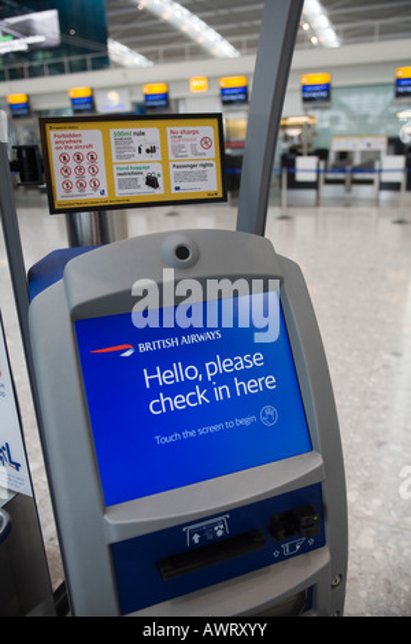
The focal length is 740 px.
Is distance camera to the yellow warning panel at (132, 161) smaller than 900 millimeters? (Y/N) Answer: N.
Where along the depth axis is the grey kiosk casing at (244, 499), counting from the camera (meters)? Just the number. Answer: 1.083
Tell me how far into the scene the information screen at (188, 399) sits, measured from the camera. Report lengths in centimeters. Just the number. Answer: 113.9
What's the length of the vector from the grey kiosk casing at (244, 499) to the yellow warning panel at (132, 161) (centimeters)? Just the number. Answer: 65.7
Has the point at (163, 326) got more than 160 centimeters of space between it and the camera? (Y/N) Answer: N.
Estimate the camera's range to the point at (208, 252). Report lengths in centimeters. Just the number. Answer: 114.2
